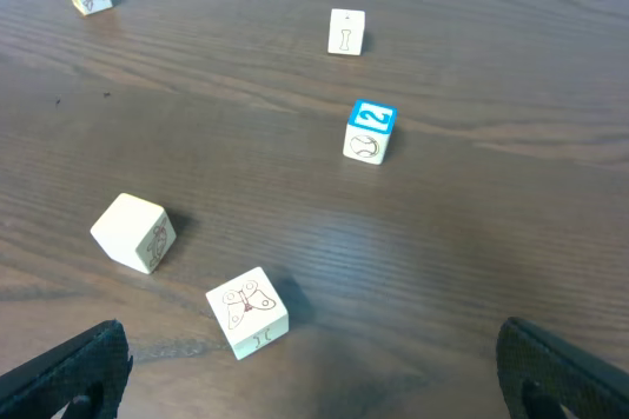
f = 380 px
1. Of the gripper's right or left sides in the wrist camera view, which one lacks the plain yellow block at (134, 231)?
right
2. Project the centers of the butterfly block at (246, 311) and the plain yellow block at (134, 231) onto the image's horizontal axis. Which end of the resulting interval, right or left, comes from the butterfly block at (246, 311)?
right
